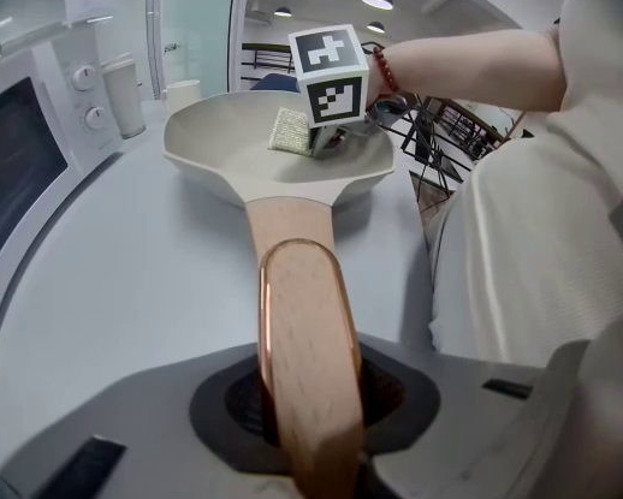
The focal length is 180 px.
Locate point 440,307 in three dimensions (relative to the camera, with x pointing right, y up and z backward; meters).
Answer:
(0.142, -0.064, -0.171)

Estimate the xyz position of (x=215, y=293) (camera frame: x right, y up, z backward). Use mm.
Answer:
(-95, -45, -164)

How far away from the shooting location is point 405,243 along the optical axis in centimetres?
25.0

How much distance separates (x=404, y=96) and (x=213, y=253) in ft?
1.027

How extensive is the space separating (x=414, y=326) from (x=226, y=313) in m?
0.204

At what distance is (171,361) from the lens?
122 millimetres

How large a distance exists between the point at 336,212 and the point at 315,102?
14.2 cm

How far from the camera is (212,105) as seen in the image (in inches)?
8.92

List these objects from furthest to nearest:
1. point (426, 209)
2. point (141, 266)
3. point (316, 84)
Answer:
point (426, 209), point (141, 266), point (316, 84)

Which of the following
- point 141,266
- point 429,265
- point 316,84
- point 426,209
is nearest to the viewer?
point 316,84

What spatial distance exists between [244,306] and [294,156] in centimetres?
25.8

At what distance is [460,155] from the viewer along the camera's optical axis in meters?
1.922

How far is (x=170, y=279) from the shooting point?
0.159 meters

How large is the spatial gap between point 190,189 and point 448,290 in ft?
1.157

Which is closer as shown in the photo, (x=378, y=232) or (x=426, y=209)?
(x=378, y=232)

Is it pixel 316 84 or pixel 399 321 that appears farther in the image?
pixel 399 321

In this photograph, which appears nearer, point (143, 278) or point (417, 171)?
point (143, 278)

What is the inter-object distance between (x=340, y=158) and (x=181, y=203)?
25.9cm

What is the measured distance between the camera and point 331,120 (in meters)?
0.168

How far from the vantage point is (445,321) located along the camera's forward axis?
0.514ft

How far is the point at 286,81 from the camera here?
651 millimetres

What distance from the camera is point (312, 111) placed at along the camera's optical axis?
0.156m

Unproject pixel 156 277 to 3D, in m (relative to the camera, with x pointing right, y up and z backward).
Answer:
(-0.164, -0.030, -0.156)
